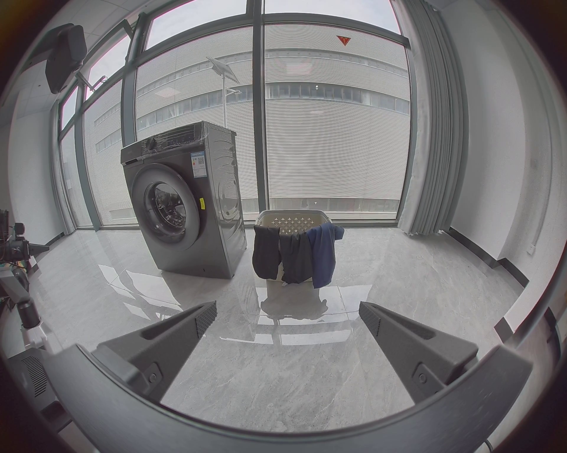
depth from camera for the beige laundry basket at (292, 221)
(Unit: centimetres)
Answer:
Looks like 93.9 cm.
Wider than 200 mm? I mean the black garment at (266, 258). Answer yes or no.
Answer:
No
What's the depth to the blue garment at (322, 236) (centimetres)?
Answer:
About 66.8 cm.
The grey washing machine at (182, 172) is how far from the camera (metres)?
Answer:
The camera is 0.590 m from the grey washing machine at (182, 172).
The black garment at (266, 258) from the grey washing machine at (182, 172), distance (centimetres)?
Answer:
55.4 cm or so.
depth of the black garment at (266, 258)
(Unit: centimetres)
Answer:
70.5 cm.
